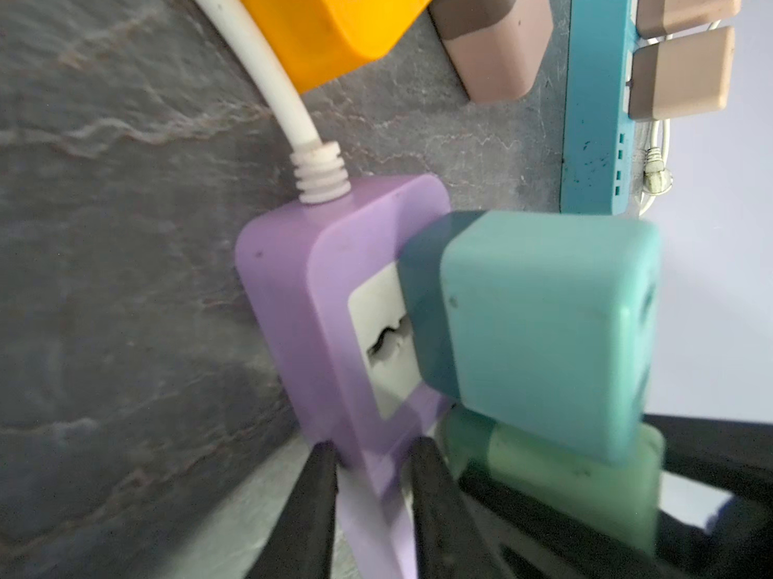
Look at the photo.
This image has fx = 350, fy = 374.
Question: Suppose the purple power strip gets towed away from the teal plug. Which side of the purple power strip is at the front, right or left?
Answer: left

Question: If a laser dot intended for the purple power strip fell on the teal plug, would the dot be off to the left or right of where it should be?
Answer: right

